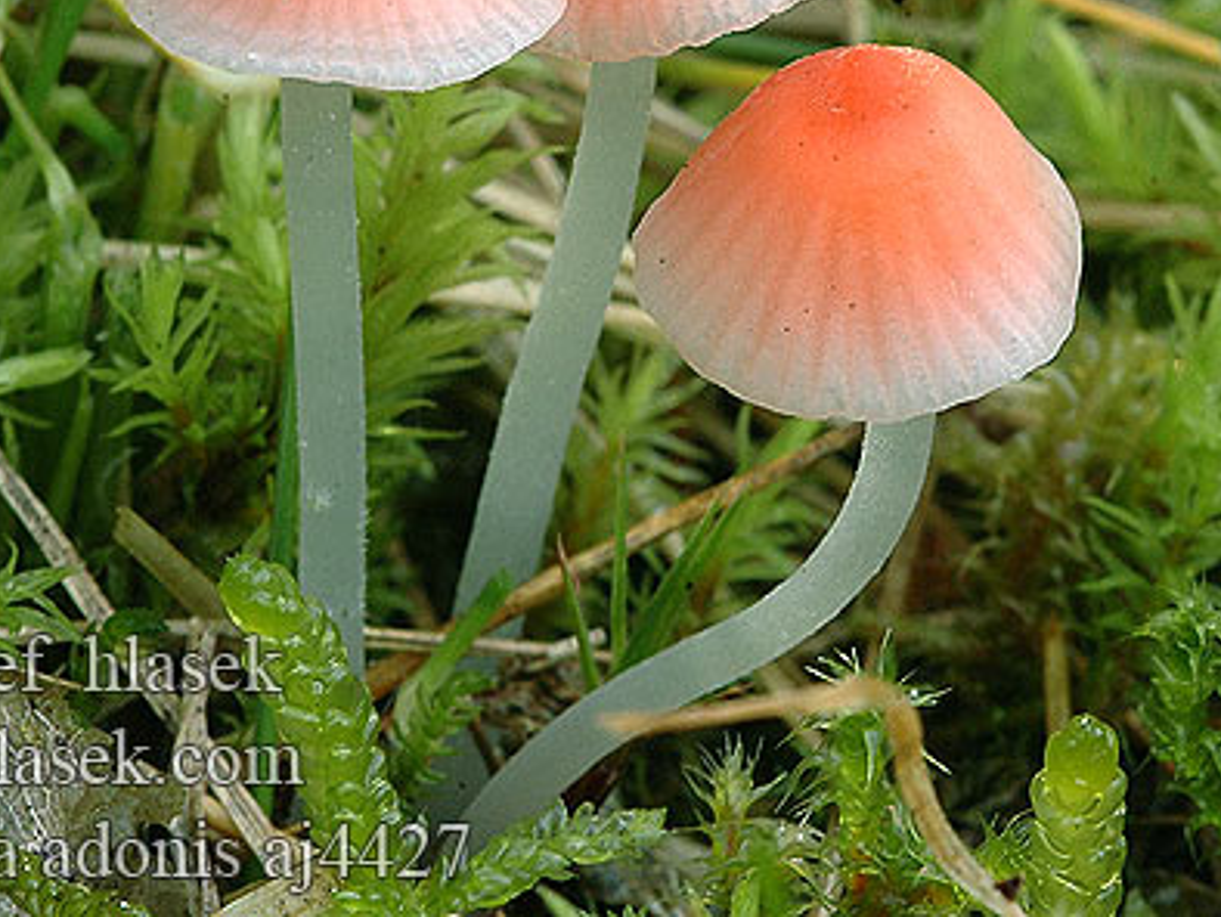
The mushroom stem at pixel 323,345 sits 3.9 in from the camera.
To fit around the mushroom stem at pixel 323,345, the fingers should spread 0.1 in.
The range from the camera to the mushroom at pixel 326,10 is 3.4 in.
